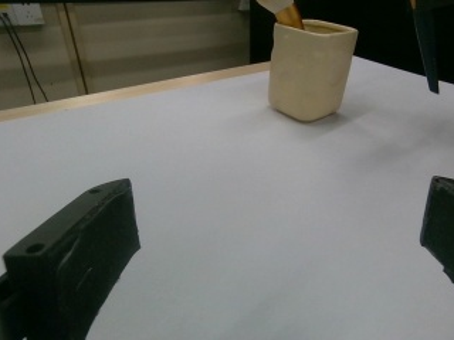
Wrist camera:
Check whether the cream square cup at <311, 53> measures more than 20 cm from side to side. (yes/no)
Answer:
No
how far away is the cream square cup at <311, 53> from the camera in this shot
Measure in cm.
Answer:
34.2 cm
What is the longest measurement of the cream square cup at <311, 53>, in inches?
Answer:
5.4 in
